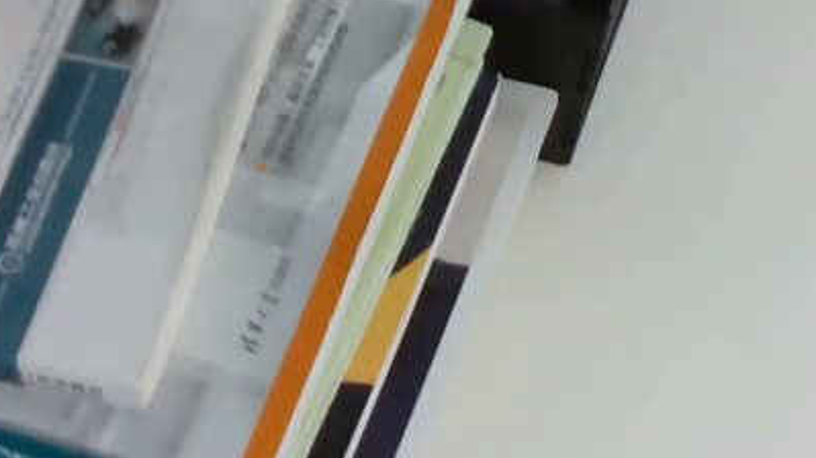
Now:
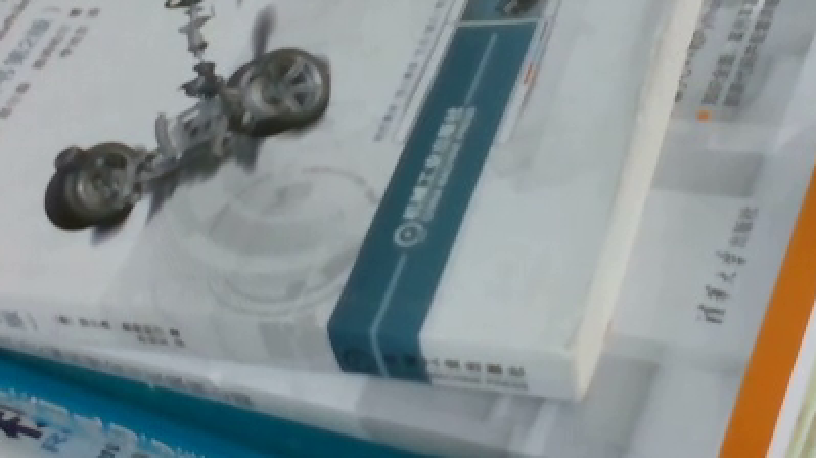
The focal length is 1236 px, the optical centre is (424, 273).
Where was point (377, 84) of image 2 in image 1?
out of view
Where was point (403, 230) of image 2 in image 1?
[5, 257]
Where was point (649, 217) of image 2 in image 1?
[210, 256]
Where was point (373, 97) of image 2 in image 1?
out of view
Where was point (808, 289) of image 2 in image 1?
[319, 330]
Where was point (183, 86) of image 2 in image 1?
out of view
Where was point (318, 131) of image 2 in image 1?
out of view
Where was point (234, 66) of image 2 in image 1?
out of view
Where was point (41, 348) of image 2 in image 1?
out of view
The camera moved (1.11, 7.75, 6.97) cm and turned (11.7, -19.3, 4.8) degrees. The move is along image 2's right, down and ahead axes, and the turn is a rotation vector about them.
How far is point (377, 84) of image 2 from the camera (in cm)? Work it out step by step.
Match in image 1: out of view, so can't triangulate
Estimated depth: about 29.6 cm
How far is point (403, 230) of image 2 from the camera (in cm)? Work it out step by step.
Match in image 1: (5, 257)
Lens distortion: small
With the camera's turn undone = (5, 257) rotated by (-11.7, 19.3, -4.8) degrees = (444, 525)
Parallax in y = 525 - 230 = 295 px
Pixels from centre = 525 - 273 = 252 px
Depth = (focal length * move down - pixels from centre * move ahead) / parallax = (1236 * 7.75 - 252 * 6.97) / 295 = (9579 - 1756.44) / 295 = 7822.56 / 295 = 26.5 cm
